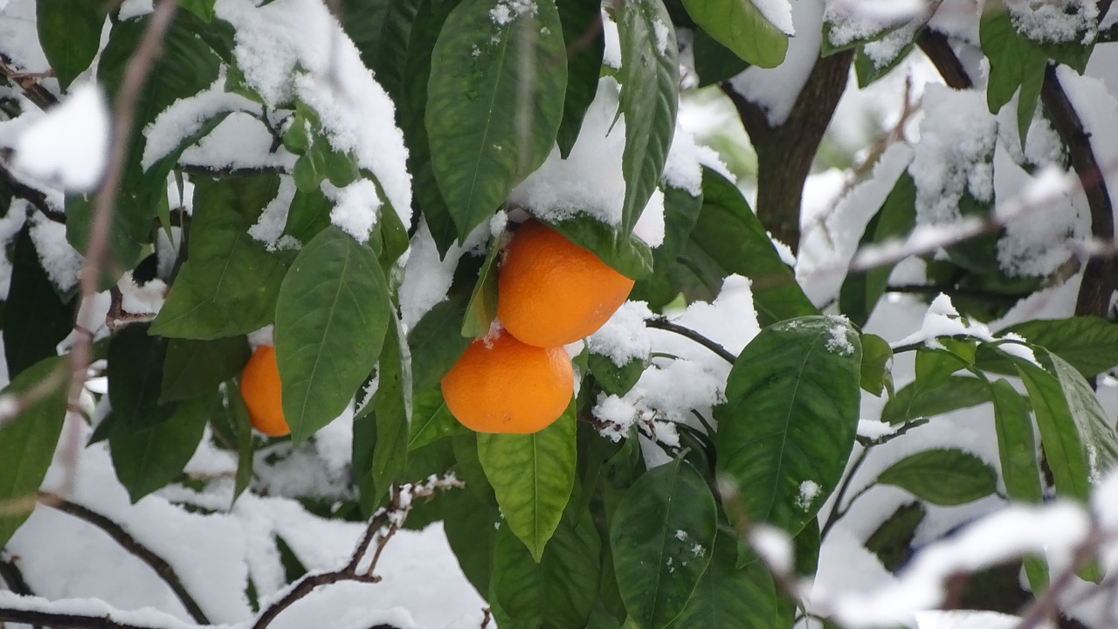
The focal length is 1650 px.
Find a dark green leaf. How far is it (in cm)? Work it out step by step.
Position in the image: (328, 329)
Edges: (302, 441), (344, 233)
Span in the image = sqrt((344 - 302)^2 + (441 - 233)^2) = 212 px
Real span: about 8.7 cm
Distance from the camera = focal length * real span / span in the image = 1650 * 8.7 / 212 = 67.7 cm
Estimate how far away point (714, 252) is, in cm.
102.0
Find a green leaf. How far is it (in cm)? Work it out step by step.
Position in the image: (790, 418)
Edges: (763, 521), (815, 317)
Span in the image = sqrt((815 - 763)^2 + (521 - 317)^2) = 211 px
Real span: about 10.6 cm
Distance from the camera = focal length * real span / span in the image = 1650 * 10.6 / 211 = 82.9 cm
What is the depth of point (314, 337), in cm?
67.2
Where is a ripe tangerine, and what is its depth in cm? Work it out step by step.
Position in the image: (509, 386)
Edges: (443, 390), (574, 382)
Span in the image = sqrt((574 - 443)^2 + (390 - 382)^2) = 131 px
Real span: about 6.6 cm
Distance from the camera = focal length * real span / span in the image = 1650 * 6.6 / 131 = 83.1 cm
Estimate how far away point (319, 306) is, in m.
0.67
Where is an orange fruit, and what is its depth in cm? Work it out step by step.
Position in the image: (555, 287)
Edges: (500, 269), (616, 310)
Span in the image = sqrt((616 - 500)^2 + (310 - 269)^2) = 123 px
Real span: about 6.0 cm
Distance from the camera = focal length * real span / span in the image = 1650 * 6.0 / 123 = 80.5 cm
